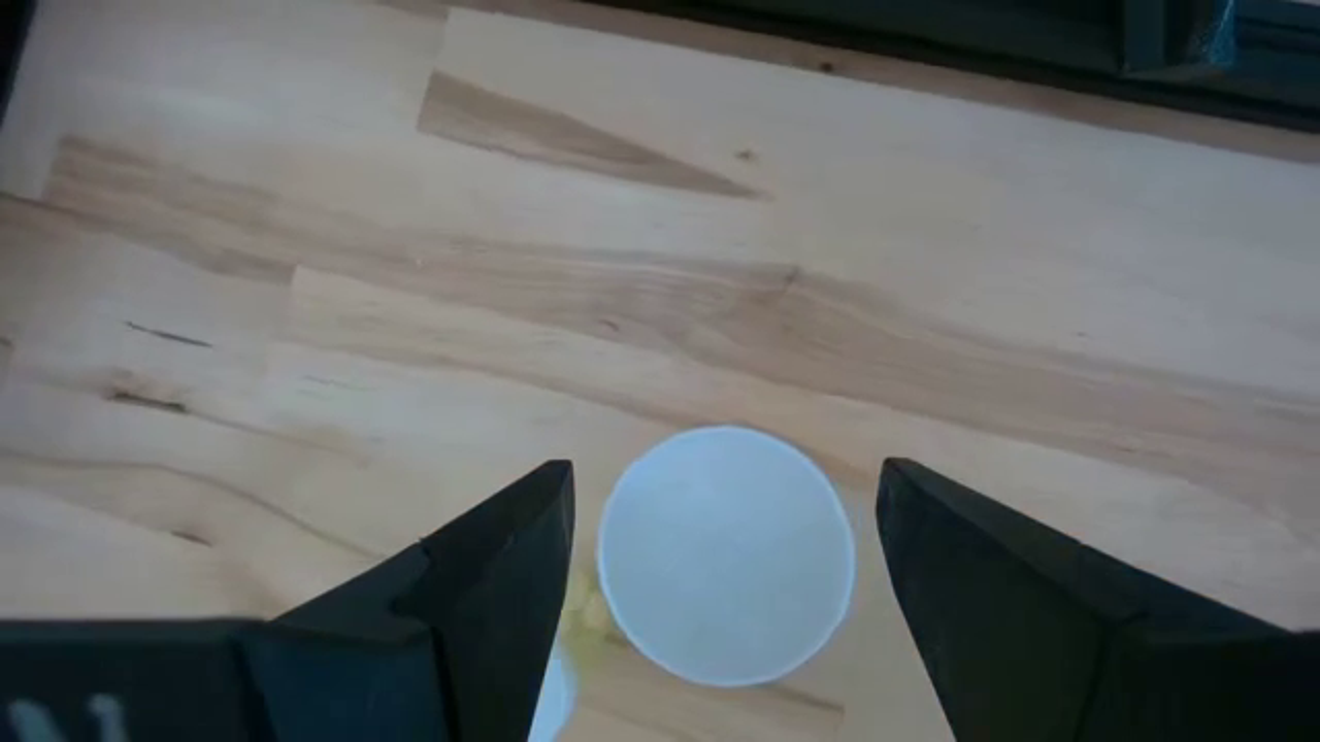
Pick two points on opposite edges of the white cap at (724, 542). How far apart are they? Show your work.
True span ≈ 4.4 cm
Endpoints: (714, 428), (737, 685)
Span in pixels = √((737 - 714)² + (685 - 428)²) = 258 px
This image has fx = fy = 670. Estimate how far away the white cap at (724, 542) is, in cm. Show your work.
Distance from the camera = focal length × true span / span in pixels = 670 × 4.4 / 258 = 11.4 cm
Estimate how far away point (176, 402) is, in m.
0.202
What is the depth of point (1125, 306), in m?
0.171
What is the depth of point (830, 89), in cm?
18.5
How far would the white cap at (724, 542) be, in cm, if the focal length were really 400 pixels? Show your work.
Distance from the camera = focal length × true span / span in pixels = 400 × 4.4 / 258 = 6.8 cm
